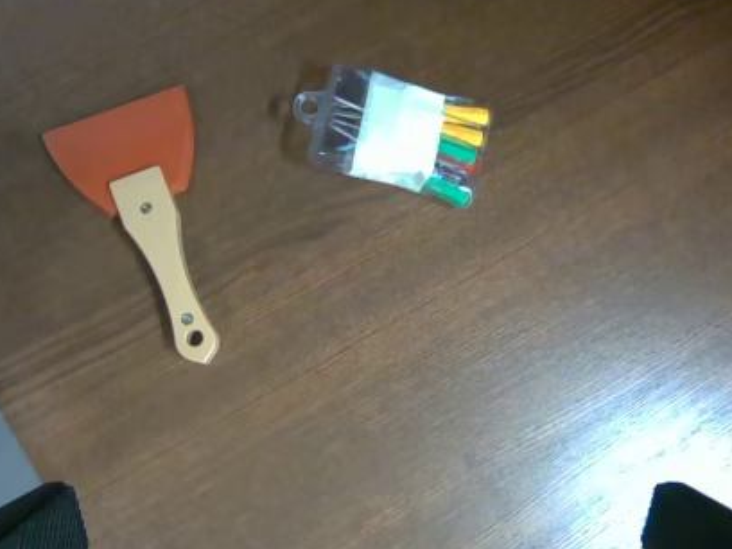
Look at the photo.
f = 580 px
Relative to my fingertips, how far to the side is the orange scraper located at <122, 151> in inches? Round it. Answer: 6 left
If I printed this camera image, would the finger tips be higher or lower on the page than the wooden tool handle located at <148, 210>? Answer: lower
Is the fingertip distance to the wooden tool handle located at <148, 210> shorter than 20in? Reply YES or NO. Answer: YES
